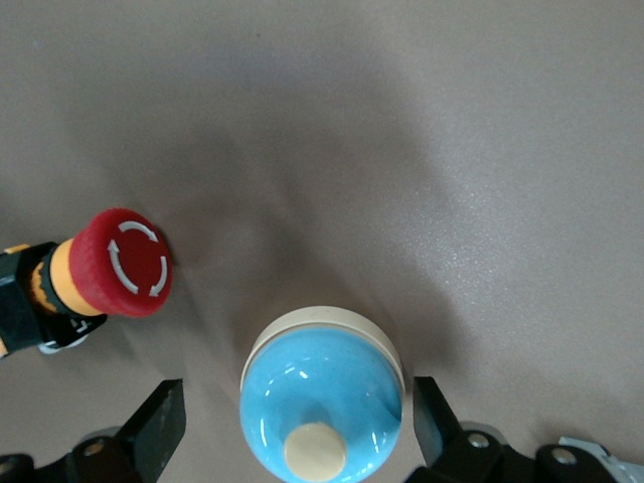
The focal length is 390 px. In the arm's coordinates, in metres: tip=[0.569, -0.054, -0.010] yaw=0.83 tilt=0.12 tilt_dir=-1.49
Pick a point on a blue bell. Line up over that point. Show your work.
Blue bell: at (322, 397)
Going straight down, the gripper lands at: (298, 384)
Gap right in the picture ≈ 0.013 m
Gap up in the picture ≈ 0.019 m (measured parallel to the ground, though from here the point appears below the landing spot)
Picture right, in the arm's axes = (cos(yaw), sin(yaw)) = (cos(0.83), sin(0.83)) = (0.675, 0.738)
Picture up, in the arm's axes = (-sin(yaw), cos(yaw)) = (-0.738, 0.675)
Move = gap right * picture right + gap up * picture up = 0.013 * (0.675, 0.738) + 0.019 * (-0.738, 0.675) = (-0.005, 0.022) m
Goal = tip + move = (0.569, -0.054) + (-0.005, 0.022) = (0.564, -0.032) m
Length of the move = sqrt((-0.005)^2 + 0.022^2) = 0.023 m
Lined up to begin with (within 0.02 m)? 0.023 >= 0.02, so no
